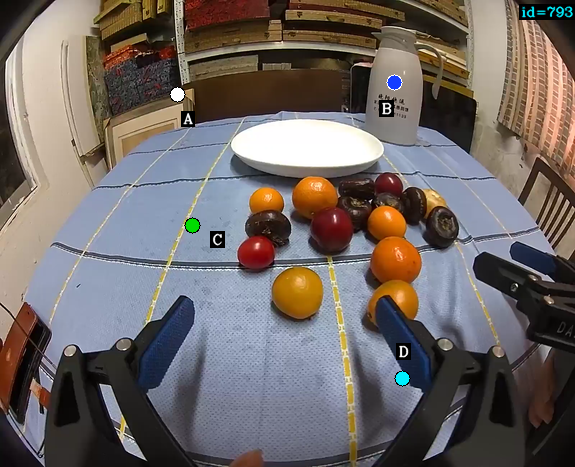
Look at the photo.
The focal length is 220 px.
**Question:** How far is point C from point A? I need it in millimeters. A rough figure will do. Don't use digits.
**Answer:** one thousand one hundred thirty-five millimetres

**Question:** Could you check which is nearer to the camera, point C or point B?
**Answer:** point C

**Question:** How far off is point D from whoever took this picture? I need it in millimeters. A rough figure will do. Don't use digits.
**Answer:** one hundred fourteen millimetres

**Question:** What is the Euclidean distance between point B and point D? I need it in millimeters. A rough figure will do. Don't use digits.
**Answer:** five hundred seventeen millimetres

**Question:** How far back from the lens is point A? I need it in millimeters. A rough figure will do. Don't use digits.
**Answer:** nine hundred twenty-seven millimetres

